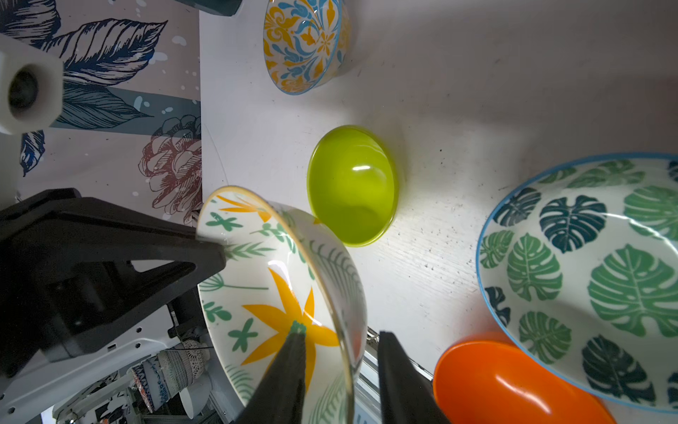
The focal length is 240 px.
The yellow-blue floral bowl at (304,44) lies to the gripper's left.
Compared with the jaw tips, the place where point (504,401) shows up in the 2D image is lower.
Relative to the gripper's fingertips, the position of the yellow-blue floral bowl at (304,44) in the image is higher.
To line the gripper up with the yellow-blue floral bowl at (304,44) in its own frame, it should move 1.8 inches to the left and 5.0 inches up.
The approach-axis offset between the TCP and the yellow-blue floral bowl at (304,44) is 11.5 inches.
